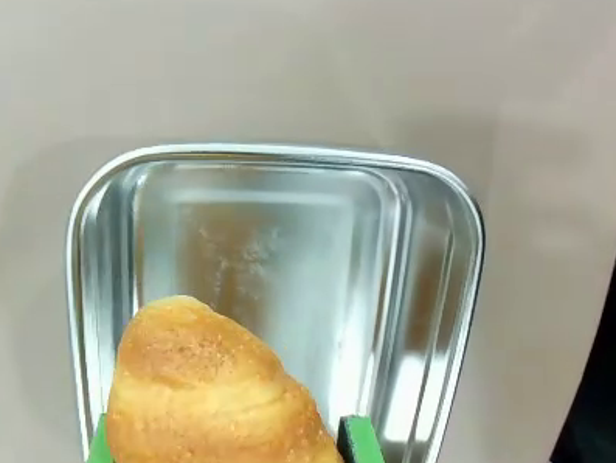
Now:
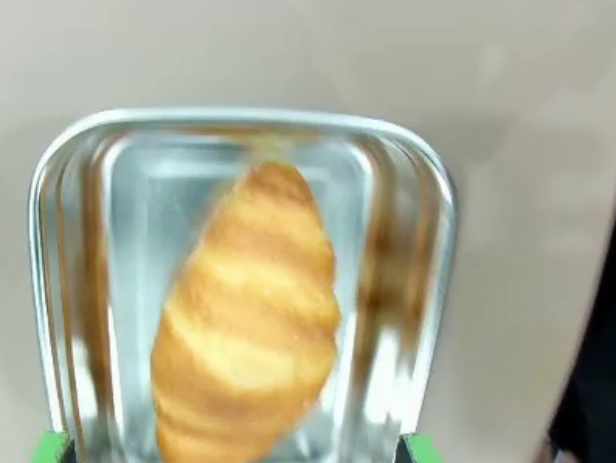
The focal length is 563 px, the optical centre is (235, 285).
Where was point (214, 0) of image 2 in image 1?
[243, 24]
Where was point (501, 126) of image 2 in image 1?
[519, 150]
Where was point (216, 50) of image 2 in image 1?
[244, 74]
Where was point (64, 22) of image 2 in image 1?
[90, 43]
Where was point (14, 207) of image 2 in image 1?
[37, 230]
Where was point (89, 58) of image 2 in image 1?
[115, 80]
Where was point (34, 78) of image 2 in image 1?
[59, 99]
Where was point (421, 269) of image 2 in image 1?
[449, 293]
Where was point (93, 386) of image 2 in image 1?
hidden
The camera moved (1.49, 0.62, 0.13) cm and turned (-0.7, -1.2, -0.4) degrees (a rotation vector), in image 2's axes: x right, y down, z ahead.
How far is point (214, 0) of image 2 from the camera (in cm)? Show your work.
Match in image 1: (243, 24)
Lens distortion: too large to triangulate
Depth by eye ≈ 18.4 cm
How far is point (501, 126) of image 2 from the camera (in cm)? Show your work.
Match in image 1: (519, 150)
Lens distortion: too large to triangulate
Depth by eye ≈ 20.3 cm
